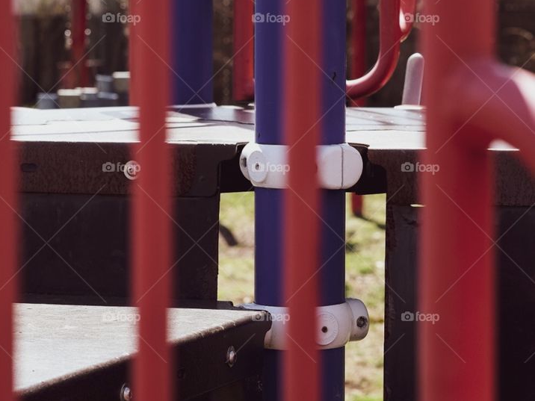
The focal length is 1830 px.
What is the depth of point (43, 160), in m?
2.17
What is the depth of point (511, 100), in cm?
139.4
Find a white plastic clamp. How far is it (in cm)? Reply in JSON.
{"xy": [278, 167], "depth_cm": 202.5}
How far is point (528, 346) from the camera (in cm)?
204.6
